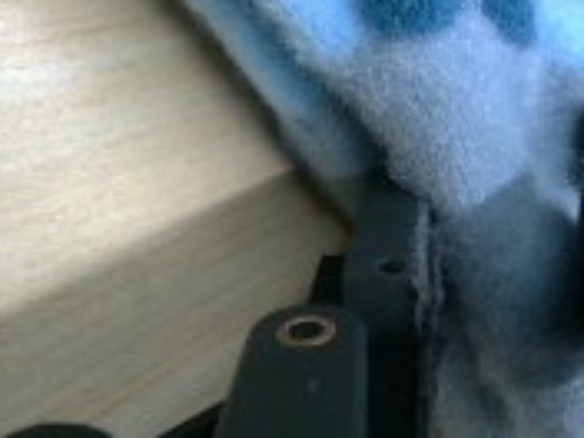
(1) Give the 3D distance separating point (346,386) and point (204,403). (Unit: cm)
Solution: approx 3.2 cm
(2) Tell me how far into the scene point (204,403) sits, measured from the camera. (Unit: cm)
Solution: About 8.9 cm.
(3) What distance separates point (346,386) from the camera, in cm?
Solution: Maybe 6.2 cm.
